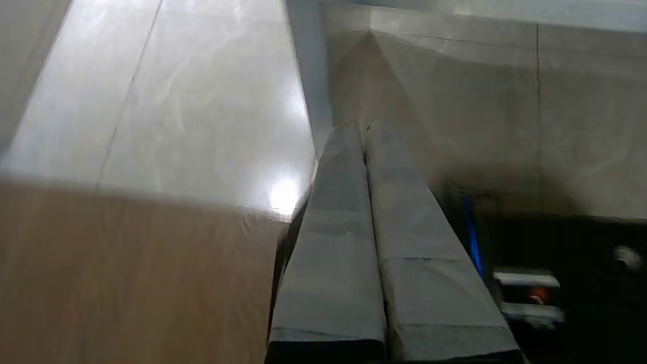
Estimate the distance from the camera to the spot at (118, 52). Roughly 1.54 m
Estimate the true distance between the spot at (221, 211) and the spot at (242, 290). Roughly 0.22 m
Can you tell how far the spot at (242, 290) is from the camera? Roughly 1.21 m
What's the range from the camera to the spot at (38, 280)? Roughly 1.25 m
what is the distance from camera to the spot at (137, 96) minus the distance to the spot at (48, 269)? Roughly 0.23 m
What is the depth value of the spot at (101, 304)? Roughly 1.22 m
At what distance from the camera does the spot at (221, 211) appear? Roughly 1.27 m
